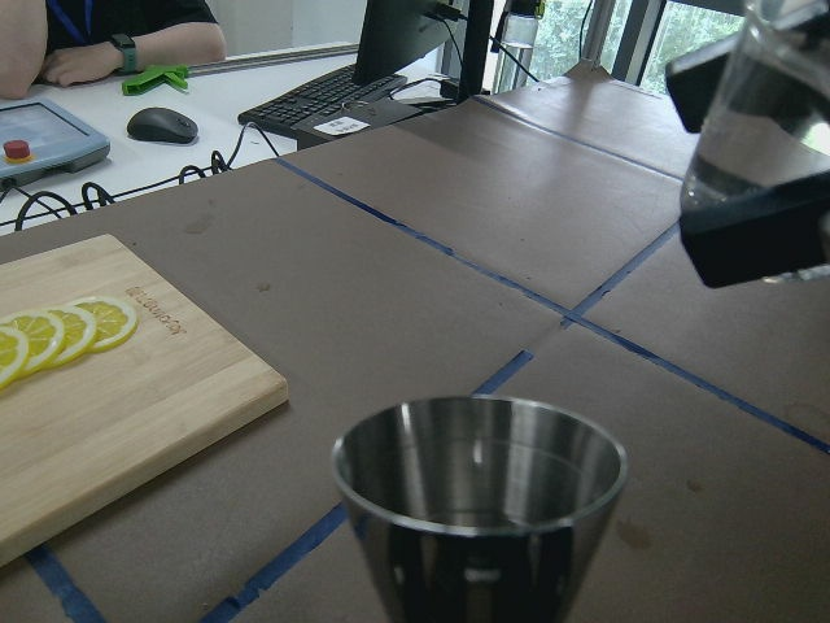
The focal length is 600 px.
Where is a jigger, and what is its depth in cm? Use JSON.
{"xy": [480, 499], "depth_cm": 18.2}
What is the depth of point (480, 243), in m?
0.603
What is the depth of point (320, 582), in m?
0.303
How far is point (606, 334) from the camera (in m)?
0.502
